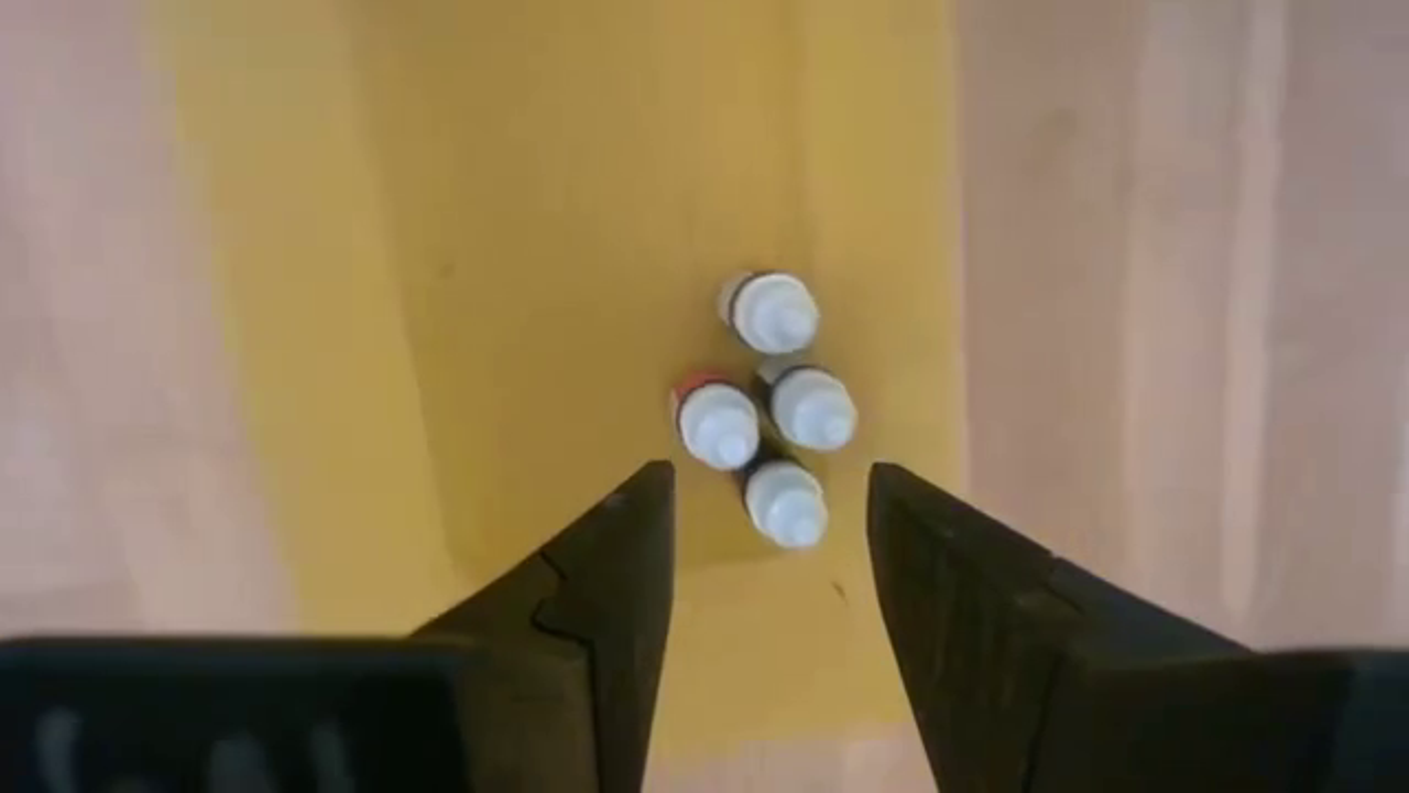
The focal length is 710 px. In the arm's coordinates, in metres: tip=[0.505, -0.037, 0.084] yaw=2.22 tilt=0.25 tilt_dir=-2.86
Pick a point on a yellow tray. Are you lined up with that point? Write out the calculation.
Yellow tray: pixel (529, 265)
Going straight down, the gripper lands at: (732, 454)
Offset right in the image ≈ -0.048 m
Offset up in the image ≈ 0.043 m
Image right, in the arm's axes = (cos(yaw), sin(yaw)) = (cos(2.22), sin(2.22)) = (-0.605, 0.797)
Image up, in the arm's axes = (-sin(yaw), cos(yaw)) = (-0.797, -0.605)
Move = offset right × image right + offset up × image up = -0.048 × (-0.605, 0.797) + 0.043 × (-0.797, -0.605) = (-0.005, -0.064) m
Target = tip + move = (0.505, -0.037) + (-0.005, -0.064) = (0.500, -0.101) m
Length of the move = √((-0.005)² + (-0.064)²) = 0.064 m
Lined up (within 0.02 m)? 0.064 ≥ 0.02, so no
